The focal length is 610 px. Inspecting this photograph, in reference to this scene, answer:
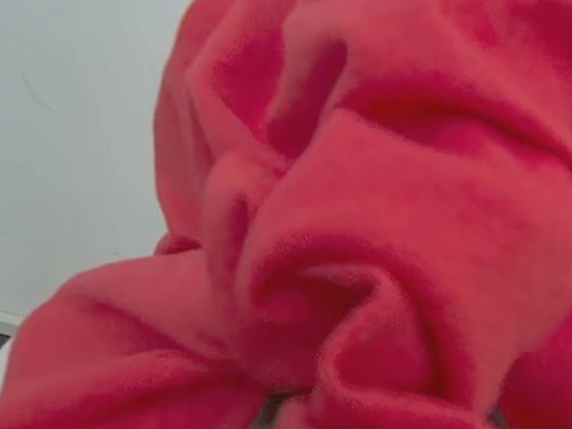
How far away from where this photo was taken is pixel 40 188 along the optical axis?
0.690m

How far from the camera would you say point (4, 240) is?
739mm

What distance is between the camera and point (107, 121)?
0.628m

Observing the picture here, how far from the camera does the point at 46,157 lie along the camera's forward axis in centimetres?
67.0

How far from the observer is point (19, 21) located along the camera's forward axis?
61.6cm

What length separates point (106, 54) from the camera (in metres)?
0.599

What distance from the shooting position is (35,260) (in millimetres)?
736
